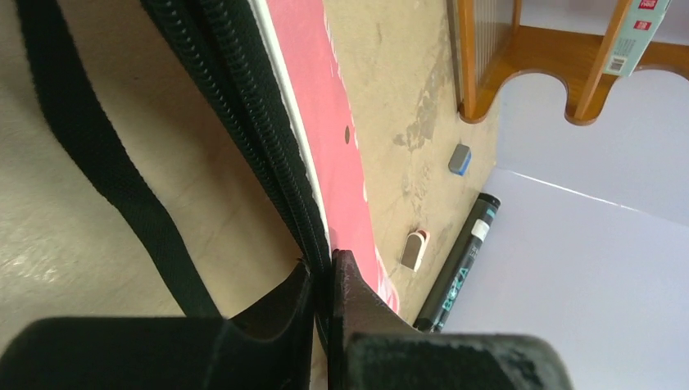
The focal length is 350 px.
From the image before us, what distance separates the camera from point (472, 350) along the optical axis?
0.107 feet

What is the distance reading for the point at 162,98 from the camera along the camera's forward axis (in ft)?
0.544

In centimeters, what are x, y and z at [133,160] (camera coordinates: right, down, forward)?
(-9.9, -1.6, 16.5)

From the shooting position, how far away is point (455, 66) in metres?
0.454

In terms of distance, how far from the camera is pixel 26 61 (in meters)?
0.124

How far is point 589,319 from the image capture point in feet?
2.522

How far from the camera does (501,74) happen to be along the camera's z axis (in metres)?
0.524

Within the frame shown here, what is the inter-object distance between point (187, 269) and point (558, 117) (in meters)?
0.746

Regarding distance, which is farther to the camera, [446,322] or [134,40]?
[446,322]

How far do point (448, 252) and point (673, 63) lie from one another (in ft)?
1.788

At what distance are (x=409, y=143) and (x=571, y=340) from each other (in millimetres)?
668

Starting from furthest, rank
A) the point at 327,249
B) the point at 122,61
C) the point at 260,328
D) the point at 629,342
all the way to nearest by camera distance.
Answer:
1. the point at 629,342
2. the point at 122,61
3. the point at 327,249
4. the point at 260,328

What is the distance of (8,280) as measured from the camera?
0.142 metres

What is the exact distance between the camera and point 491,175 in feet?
3.173

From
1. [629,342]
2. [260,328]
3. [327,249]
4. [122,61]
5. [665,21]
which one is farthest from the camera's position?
[629,342]

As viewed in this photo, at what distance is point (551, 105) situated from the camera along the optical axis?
0.683 metres

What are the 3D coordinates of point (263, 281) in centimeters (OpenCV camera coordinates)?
(-6.5, 6.9, 28.2)

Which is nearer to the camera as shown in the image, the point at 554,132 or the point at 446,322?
the point at 554,132

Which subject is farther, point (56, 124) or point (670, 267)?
point (670, 267)

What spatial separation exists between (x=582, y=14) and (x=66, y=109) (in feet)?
2.025

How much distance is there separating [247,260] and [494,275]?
2.543 feet

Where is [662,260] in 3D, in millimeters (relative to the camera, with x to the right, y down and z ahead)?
(721, 150, 775)

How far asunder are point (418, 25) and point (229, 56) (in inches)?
12.36
